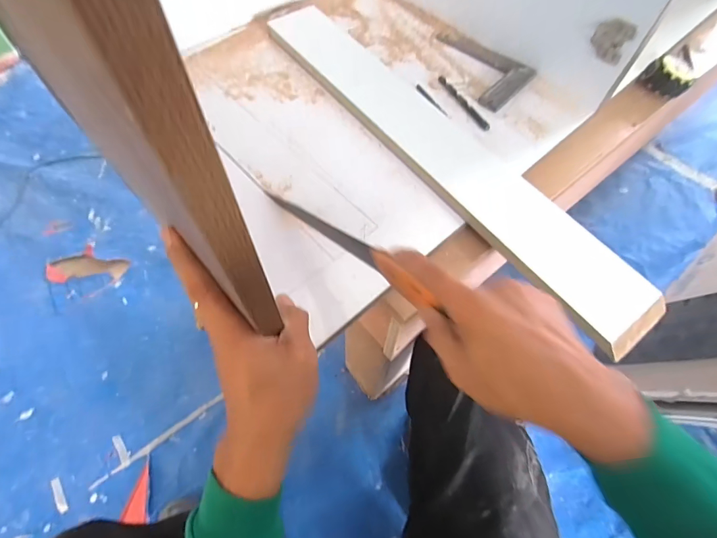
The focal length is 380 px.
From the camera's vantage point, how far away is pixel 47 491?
2.948 feet

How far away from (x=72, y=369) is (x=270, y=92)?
934 millimetres

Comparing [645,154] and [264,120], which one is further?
[645,154]

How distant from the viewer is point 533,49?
0.959m

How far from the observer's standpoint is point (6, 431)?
0.962m

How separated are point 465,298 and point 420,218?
0.224m

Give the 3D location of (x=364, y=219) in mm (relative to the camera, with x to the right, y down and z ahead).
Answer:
(7, -63, 486)

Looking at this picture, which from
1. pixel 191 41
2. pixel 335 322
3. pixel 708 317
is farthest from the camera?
pixel 708 317

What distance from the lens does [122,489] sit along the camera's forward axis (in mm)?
895

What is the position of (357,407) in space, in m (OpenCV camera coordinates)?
(-0.002, 0.351, 0.975)

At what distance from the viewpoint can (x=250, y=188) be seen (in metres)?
0.500

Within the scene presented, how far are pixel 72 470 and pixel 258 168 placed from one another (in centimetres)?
91.6

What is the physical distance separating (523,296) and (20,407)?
4.162 ft

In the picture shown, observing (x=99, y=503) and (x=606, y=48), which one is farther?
(x=99, y=503)

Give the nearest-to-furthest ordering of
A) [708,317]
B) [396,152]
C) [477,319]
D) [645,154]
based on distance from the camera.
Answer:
[477,319] → [396,152] → [708,317] → [645,154]

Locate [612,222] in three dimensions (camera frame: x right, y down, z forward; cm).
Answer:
(85.5, -15.6, 129.5)

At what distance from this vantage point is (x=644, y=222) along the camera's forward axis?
1.281 meters

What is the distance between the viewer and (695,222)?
1244 mm

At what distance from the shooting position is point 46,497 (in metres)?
0.894

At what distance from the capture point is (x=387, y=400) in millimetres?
1011

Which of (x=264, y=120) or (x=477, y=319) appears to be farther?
(x=264, y=120)

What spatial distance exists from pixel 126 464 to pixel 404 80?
103.9cm

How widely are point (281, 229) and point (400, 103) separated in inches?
10.82
